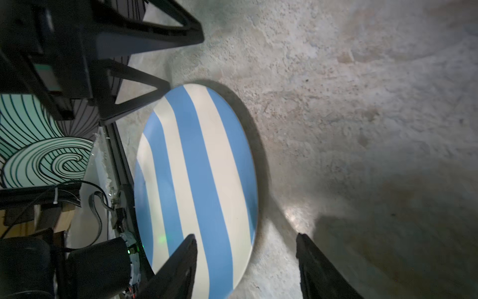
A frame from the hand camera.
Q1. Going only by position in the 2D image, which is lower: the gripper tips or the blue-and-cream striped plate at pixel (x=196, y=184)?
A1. the gripper tips

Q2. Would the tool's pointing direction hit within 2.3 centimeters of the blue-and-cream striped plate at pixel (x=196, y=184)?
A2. no

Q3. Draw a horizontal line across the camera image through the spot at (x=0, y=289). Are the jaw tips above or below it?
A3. above

